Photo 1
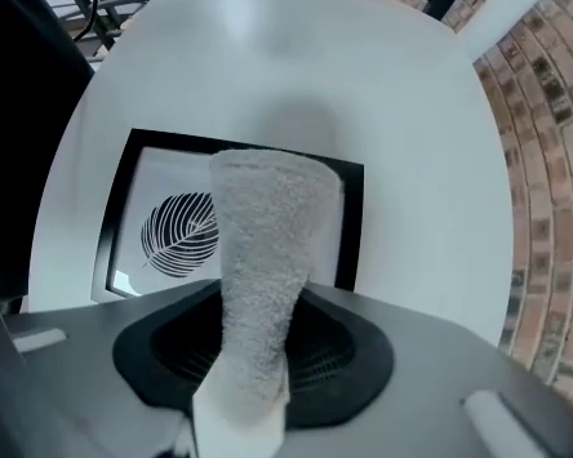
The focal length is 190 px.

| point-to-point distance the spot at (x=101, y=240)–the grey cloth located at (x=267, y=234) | 15 cm |
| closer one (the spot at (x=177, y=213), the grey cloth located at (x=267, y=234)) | the grey cloth located at (x=267, y=234) |
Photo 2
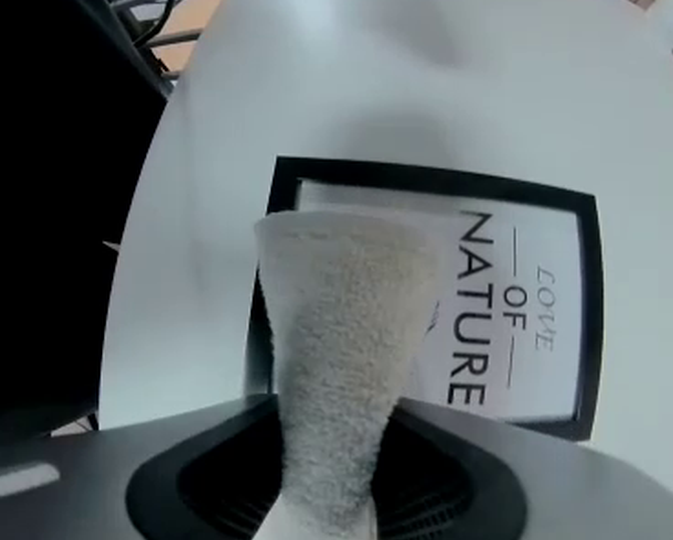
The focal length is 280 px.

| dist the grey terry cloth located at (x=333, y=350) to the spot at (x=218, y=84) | 21 cm |
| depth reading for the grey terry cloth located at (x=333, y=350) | 8 cm |
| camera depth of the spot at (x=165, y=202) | 16 cm |
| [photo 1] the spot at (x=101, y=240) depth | 13 cm |
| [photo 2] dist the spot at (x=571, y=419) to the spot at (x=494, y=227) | 13 cm |
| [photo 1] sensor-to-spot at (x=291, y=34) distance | 16 cm |
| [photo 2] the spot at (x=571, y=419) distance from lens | 12 cm |
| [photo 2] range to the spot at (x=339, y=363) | 8 cm |
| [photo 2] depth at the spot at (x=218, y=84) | 18 cm |
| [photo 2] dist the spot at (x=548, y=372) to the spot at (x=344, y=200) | 15 cm |
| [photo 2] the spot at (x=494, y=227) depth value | 15 cm |
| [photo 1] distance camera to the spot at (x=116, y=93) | 13 cm |
